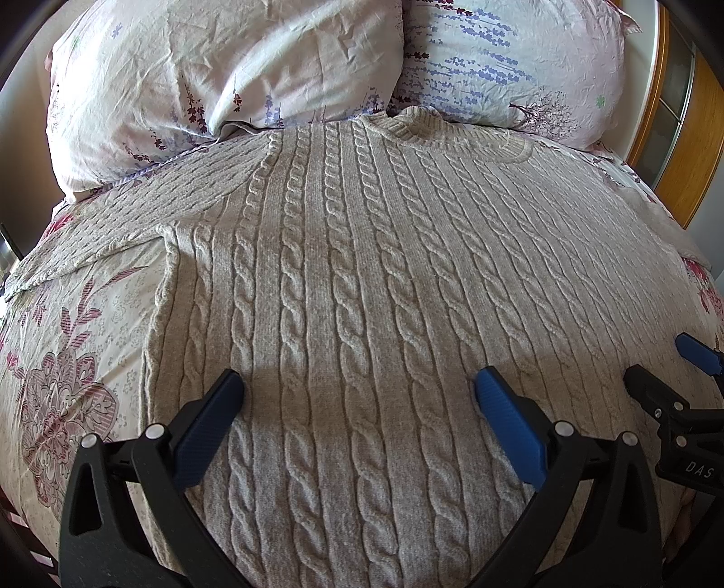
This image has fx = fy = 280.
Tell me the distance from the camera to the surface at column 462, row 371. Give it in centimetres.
11.9

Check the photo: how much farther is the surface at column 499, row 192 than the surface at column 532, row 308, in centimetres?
6.5

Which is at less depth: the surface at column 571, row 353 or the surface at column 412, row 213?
surface at column 571, row 353

